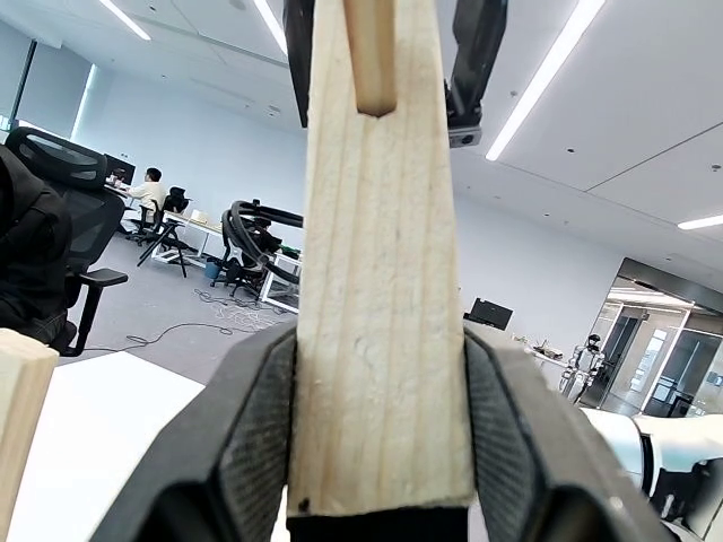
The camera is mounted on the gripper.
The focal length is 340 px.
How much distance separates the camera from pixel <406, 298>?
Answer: 8.5 cm
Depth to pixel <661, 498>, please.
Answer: 24.4 cm
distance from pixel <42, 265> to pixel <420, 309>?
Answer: 128.8 cm
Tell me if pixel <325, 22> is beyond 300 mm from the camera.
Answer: nope
